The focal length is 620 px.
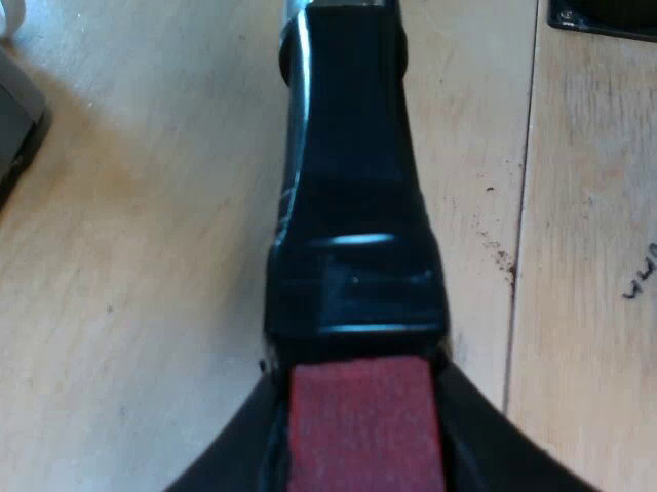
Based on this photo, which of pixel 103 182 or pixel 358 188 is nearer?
pixel 358 188

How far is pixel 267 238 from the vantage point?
297 millimetres

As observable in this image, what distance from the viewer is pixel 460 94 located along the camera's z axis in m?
0.345

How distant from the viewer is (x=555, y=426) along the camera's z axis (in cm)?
25.1

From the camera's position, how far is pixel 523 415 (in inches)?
9.96

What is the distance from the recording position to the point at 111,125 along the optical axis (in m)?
0.334

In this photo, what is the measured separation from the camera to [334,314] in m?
0.084

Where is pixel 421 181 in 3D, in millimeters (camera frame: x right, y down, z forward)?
(43, -40, 314)

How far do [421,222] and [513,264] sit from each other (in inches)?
8.16

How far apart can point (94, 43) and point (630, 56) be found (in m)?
0.310

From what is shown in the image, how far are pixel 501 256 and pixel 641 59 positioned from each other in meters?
0.161

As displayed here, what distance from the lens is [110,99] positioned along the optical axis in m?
0.344

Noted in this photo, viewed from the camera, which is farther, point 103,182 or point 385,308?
point 103,182

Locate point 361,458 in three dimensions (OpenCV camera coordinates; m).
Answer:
(0.003, 0.025, 0.079)

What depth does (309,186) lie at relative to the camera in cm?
9.7

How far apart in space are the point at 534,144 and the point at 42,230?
0.249 meters

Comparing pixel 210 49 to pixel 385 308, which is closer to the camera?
pixel 385 308

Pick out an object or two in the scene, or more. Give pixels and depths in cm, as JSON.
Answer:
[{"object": "wooden table", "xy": [133, 256], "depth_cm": 29.1}]
